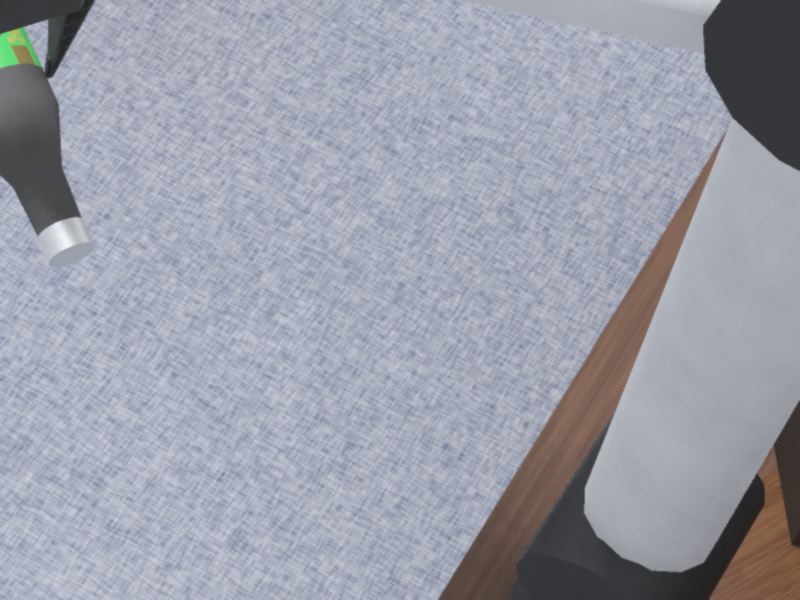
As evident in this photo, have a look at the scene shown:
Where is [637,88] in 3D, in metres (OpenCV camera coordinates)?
(0.294, -0.262, 2.538)

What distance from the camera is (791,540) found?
142.5 cm

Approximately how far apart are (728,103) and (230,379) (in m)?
1.62

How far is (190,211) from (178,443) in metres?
0.30

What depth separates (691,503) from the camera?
1070 millimetres

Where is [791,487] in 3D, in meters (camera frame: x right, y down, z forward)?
(0.271, 0.130, 1.417)

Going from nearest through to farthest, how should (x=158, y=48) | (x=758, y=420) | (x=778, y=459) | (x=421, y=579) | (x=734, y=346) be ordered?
(x=734, y=346) → (x=758, y=420) → (x=778, y=459) → (x=421, y=579) → (x=158, y=48)

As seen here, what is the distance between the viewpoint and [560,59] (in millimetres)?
2556

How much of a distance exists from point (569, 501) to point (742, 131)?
0.43 meters

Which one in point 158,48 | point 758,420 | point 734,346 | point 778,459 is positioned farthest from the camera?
point 158,48

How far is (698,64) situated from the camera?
8.392ft

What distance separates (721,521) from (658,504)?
5.2 cm

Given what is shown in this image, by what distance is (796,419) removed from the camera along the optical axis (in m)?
1.39

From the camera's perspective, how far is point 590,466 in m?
1.21

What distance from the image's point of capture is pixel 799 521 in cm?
140.0

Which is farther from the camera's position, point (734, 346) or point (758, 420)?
point (758, 420)

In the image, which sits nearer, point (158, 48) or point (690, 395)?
point (690, 395)

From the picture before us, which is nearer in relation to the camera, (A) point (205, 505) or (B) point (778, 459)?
(B) point (778, 459)

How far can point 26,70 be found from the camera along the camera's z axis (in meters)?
1.23

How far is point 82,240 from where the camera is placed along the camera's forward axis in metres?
1.21

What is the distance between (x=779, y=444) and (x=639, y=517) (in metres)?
0.37

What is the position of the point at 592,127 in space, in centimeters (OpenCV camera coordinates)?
(23.6, -21.1, 250.8)

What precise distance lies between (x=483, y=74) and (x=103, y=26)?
1.574ft
